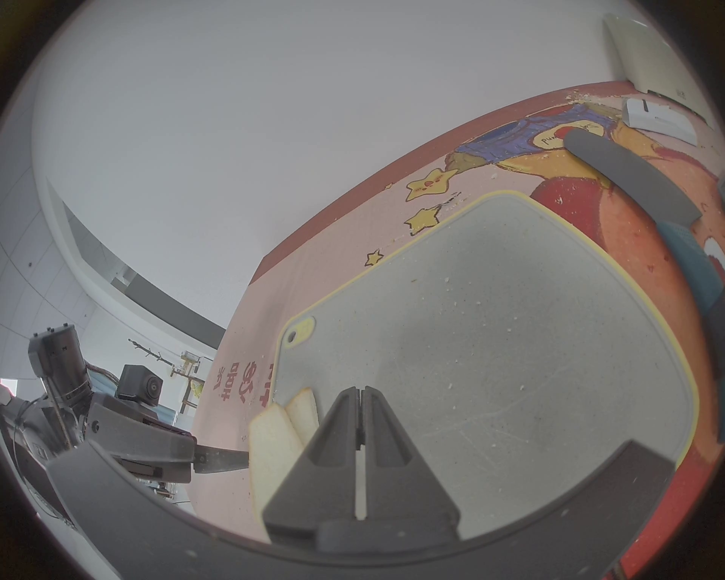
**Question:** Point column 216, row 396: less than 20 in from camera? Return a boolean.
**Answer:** True

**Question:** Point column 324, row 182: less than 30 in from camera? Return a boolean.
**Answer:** True

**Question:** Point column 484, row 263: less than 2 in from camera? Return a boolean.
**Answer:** False

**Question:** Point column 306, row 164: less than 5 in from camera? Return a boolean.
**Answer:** False

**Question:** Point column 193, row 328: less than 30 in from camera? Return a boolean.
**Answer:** False

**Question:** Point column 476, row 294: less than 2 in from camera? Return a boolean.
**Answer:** False

